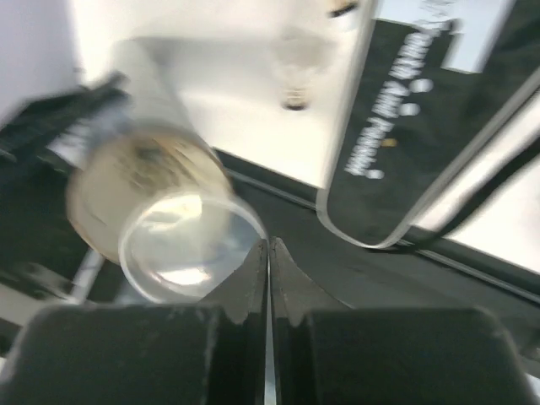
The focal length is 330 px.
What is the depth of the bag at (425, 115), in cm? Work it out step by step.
Real size ≈ 13.8 cm
Edge pixels: (354, 95), (494, 136)
Apparent size = √((494 - 354)² + (136 - 95)²) = 146 px
Distance from the camera = focal length × real size / apparent size = 330 × 13.8 / 146 = 31.2 cm
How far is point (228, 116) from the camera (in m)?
0.45
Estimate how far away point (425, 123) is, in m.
0.33
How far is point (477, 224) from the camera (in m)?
0.36
